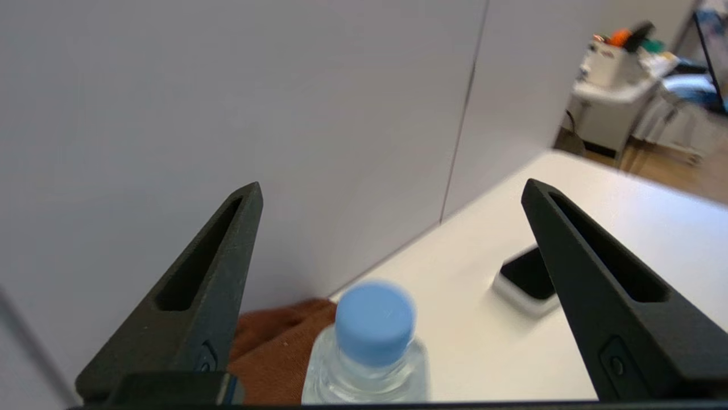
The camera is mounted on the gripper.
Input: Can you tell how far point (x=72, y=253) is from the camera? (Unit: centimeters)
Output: 19.5 centimeters
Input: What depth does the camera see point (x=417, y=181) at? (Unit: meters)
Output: 0.421 meters
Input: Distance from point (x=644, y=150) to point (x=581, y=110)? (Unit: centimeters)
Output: 54.9 centimeters
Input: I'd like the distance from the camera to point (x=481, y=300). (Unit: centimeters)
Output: 40.4 centimeters
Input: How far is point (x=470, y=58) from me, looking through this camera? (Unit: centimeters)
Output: 38.2 centimeters
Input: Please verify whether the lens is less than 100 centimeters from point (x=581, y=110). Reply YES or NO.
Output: NO
